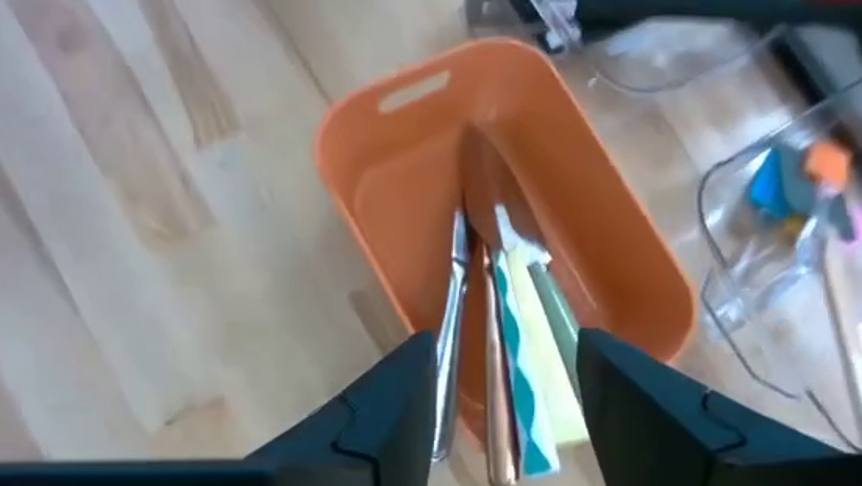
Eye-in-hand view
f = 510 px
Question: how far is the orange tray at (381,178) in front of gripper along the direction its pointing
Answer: Moving straight along its axis, the tool tip reaches the level of the orange tray at (381,178) after 9.1 inches.

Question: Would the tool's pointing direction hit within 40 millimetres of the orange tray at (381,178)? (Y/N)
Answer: N.

